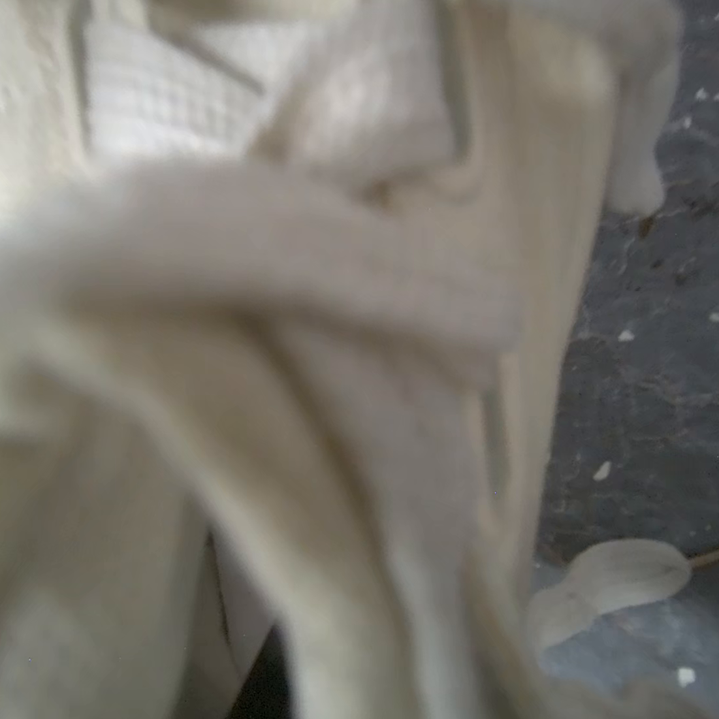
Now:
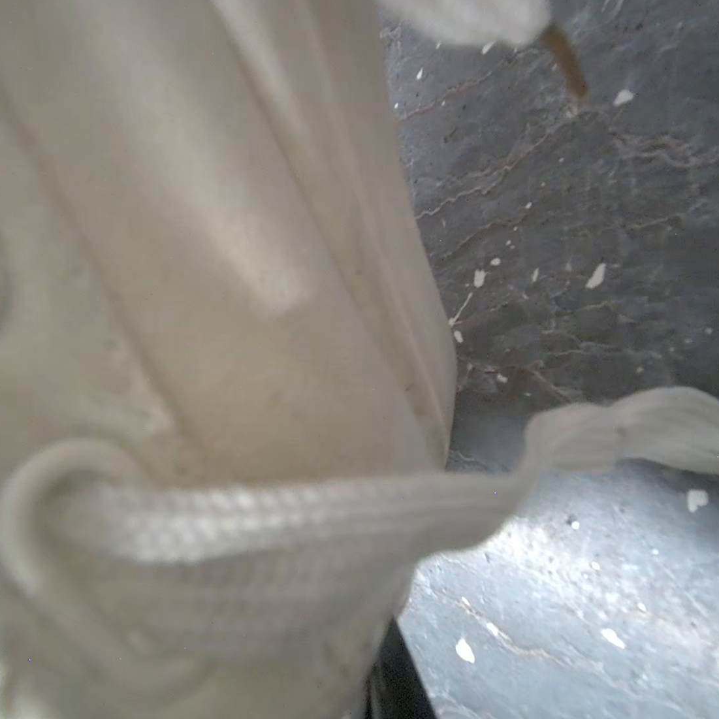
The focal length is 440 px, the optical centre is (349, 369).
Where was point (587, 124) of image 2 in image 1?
[596, 347]
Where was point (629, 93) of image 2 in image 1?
[631, 335]
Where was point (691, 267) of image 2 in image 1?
[678, 480]
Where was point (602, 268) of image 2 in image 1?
[607, 465]
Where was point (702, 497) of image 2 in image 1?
[690, 674]
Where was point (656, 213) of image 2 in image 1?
[651, 431]
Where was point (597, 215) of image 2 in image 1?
[603, 420]
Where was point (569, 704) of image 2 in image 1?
out of view
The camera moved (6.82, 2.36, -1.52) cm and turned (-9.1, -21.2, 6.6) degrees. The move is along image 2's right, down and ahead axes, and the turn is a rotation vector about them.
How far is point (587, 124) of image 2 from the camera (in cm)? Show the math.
Match in image 1: (596, 347)
Lens distortion: small, but non-square pixels can throw off triangulation
Depth by eye ≈ 12.7 cm
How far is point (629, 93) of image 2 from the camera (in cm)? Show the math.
Match in image 1: (631, 335)
Lens distortion: small, but non-square pixels can throw off triangulation
Depth by eye ≈ 12.0 cm
